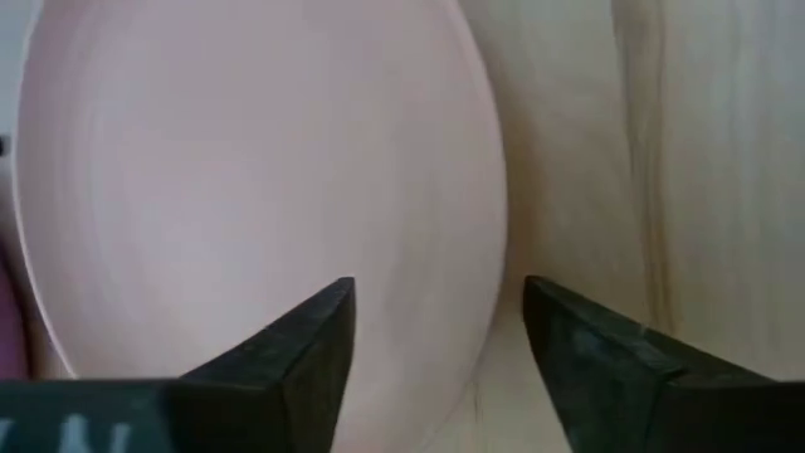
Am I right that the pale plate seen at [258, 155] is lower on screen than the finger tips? No
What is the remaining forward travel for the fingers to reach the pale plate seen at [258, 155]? 0.049 m
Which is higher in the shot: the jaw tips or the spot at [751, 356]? The jaw tips
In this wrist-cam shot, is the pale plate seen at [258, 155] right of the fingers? No
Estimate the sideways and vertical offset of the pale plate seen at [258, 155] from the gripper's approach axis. Left: 0.063 m, then up: 0.031 m
